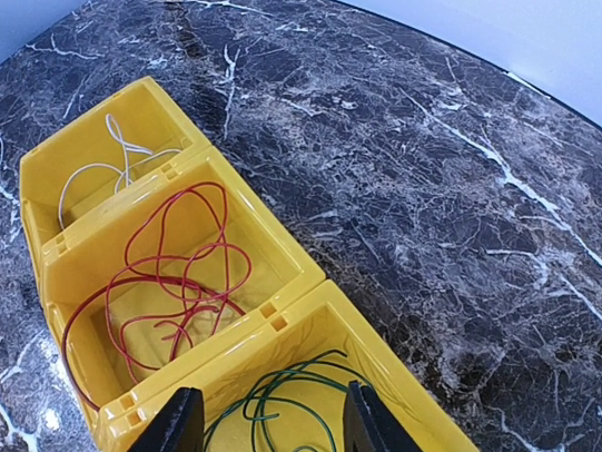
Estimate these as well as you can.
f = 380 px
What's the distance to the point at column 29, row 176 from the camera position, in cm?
About 27 centimetres.
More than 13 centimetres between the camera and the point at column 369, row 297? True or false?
True.
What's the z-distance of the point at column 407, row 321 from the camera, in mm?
About 255 millimetres.
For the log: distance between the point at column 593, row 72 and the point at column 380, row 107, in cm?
About 26 centimetres.
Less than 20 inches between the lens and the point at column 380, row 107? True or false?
True.
